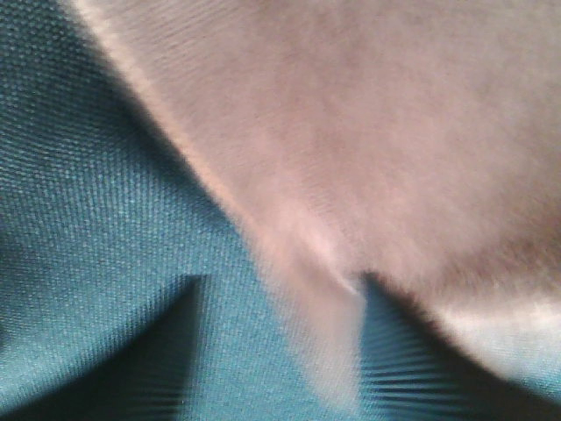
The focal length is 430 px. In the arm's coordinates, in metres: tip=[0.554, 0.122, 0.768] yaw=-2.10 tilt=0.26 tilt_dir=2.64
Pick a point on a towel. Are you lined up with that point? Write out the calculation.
Towel: pixel (351, 129)
Where the gripper would land: (277, 228)
Offset right in the image ≈ 0.020 m
Offset up in the image ≈ 0.036 m
Image right, in the arm's axes = (cos(yaw), sin(yaw)) = (cos(-2.10), sin(-2.10)) = (-0.505, -0.863)
Image up, in the arm's axes = (-sin(yaw), cos(yaw)) = (0.863, -0.505)
Move = offset right × image right + offset up × image up = 0.020 × (-0.505, -0.863) + 0.036 × (0.863, -0.505) = (0.021, -0.035) m
Target = tip + move = (0.554, 0.122) + (0.021, -0.035) = (0.575, 0.087) m
Distance to move = √(0.021² + (-0.035)²) = 0.041 m
Lined up (within 0.02 m)? 0.041 ≥ 0.02, so no
